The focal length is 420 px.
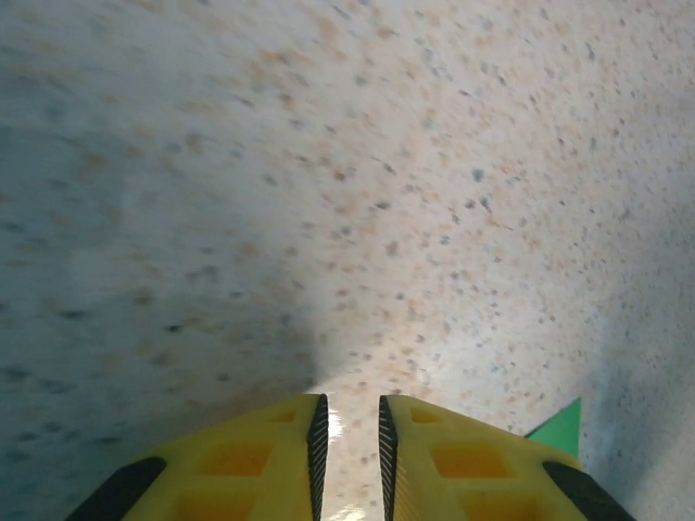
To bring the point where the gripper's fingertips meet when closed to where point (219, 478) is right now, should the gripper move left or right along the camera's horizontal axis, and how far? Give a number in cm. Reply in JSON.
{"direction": "left", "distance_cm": 1.9}

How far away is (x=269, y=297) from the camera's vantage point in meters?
0.090

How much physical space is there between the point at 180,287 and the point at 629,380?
23.3cm

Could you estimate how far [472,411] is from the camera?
0.138 metres

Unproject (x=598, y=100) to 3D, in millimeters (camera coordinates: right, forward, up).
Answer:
(97, 161, 62)

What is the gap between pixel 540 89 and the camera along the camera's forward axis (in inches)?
5.43

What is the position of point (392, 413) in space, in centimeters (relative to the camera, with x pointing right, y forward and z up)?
(0.8, 7.8, -2.8)

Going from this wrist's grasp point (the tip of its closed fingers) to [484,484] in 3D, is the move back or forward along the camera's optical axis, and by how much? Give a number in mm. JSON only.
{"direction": "back", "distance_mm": 37}

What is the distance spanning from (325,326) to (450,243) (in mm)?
46

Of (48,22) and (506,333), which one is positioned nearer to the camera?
(48,22)

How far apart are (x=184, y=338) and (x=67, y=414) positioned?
0.022 meters

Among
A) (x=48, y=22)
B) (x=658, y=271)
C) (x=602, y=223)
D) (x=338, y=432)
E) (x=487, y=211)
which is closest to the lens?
(x=48, y=22)

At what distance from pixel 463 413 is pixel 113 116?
124 mm

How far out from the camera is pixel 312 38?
0.287ft

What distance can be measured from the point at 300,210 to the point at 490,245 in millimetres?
69

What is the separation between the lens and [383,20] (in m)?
0.098

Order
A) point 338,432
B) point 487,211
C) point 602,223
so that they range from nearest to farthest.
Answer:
1. point 338,432
2. point 487,211
3. point 602,223

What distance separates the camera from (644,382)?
0.231 meters

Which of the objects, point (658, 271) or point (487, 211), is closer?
point (487, 211)

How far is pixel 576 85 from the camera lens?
0.494 ft

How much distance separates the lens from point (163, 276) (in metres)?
0.076

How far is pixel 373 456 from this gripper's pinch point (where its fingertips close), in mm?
29

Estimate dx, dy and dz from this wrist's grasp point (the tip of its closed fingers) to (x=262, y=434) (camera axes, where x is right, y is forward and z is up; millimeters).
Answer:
(-15, -23, 5)

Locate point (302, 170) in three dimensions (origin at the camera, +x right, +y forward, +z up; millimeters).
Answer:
(-10, 90, 19)

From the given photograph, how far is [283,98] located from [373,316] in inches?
2.18

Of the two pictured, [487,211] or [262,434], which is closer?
[262,434]

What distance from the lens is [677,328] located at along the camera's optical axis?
0.252m
